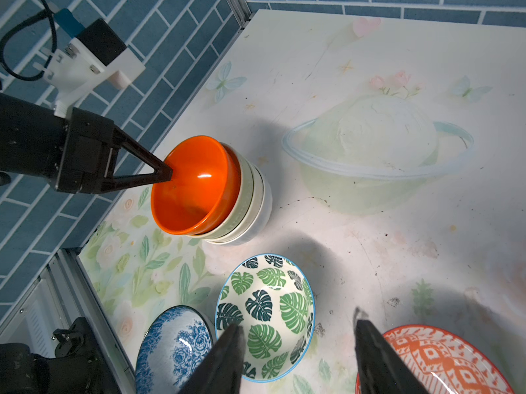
teleop check: sideways distance from claw to the glossy orange bowl seen at (192,201)? (Unit: centimeters) Return JSON. Positive means right.
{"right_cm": -13.8}
displacement to the blue-white floral bowl seen at (177,343), fingertip origin, gripper axes
(Unit: centimeters) Return JSON. Use signs: + is right and down and forward.
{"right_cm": -16.3, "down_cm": 21.4, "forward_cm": 13.1}
Before grasping the green-leaf print bowl seen at (267,298), does the gripper need to go left? Return JSON.
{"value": true}
In gripper-forward terms, how far away is the green-leaf print bowl seen at (267,298) from the tips? (Unit: centimeters) Return JSON.
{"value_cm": 14.9}
Suppose you drive the end effector forward by 50 centimetres. Would you still come up short of the glossy orange bowl seen at (192,201)? Return JSON.
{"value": false}
